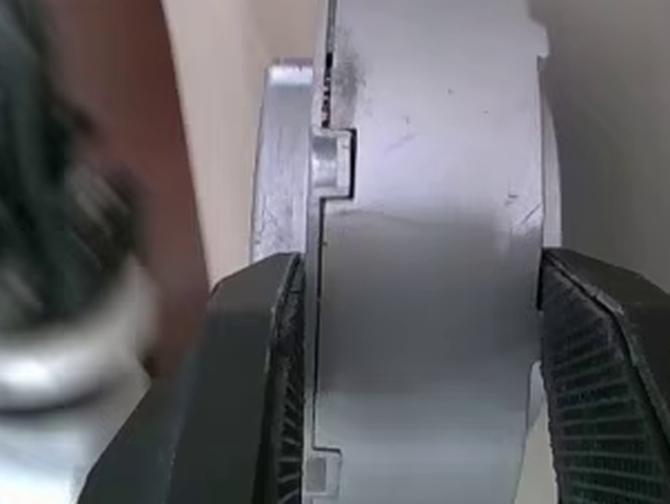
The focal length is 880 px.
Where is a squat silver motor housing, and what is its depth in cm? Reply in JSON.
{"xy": [404, 167], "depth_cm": 9.5}
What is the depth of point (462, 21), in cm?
10.6
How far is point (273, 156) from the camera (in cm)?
10.7
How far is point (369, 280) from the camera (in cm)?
9.4
